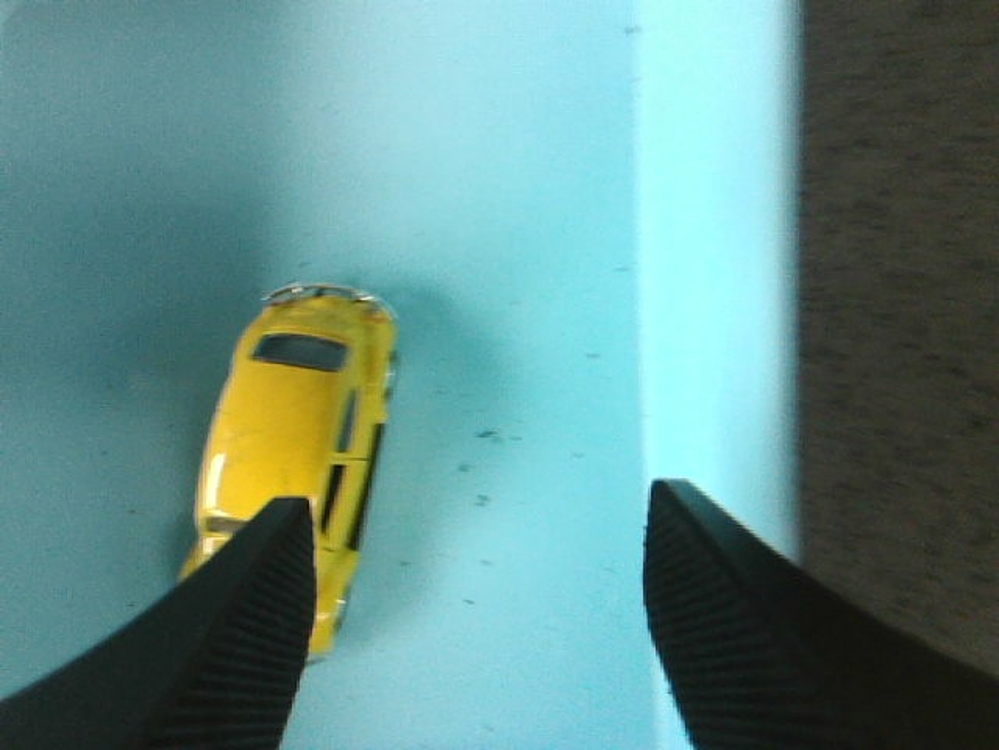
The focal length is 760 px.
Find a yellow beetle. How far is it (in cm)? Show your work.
Position in the image: (303, 402)
Edge pixels: (206, 447), (370, 479)
Size in pixels = √((370 - 206)² + (479 - 447)²) = 167 px
True size ≈ 4.8 cm
Depth = focal length · true size / size in pixels = 760 · 4.8 / 167 = 21.8 cm
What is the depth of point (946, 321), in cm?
23.6
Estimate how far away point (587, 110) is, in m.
0.25
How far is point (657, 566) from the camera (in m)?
0.11
